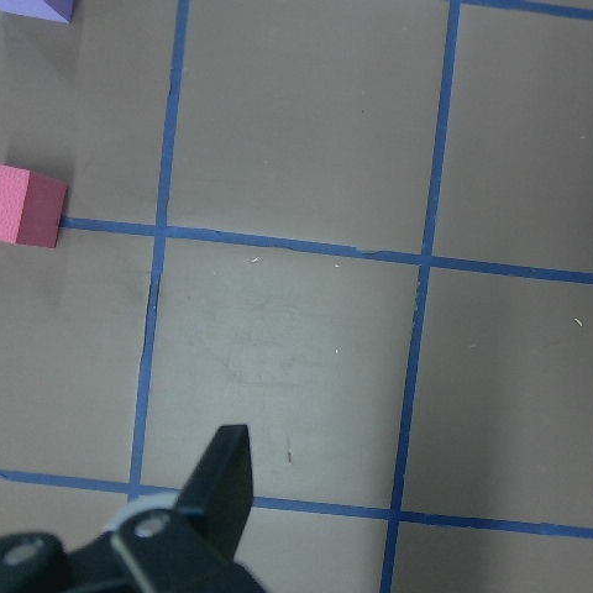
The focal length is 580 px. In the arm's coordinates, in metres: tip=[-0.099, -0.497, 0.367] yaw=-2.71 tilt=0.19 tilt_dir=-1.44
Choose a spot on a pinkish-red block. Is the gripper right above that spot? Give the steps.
Pinkish-red block: pixel (19, 200)
Where the gripper would land: (381, 328)
Error right in the image ≈ -0.288 m
Error up in the image ≈ 0.109 m
Image right, in the arm's axes = (cos(yaw), sin(yaw)) = (cos(-2.71), sin(-2.71)) = (-0.908, -0.418)
Image up, in the arm's axes = (-sin(yaw), cos(yaw)) = (0.418, -0.908)
Move = error right × image right + error up × image up = -0.288 × (-0.908, -0.418) + 0.109 × (0.418, -0.908) = (0.307, 0.021) m
New position = tip + move = (-0.099, -0.497) + (0.307, 0.021) = (0.208, -0.476) m
Distance to move = √(0.307² + 0.021²) = 0.308 m
Lined up (within 0.02 m)? 0.308 ≥ 0.02, so no
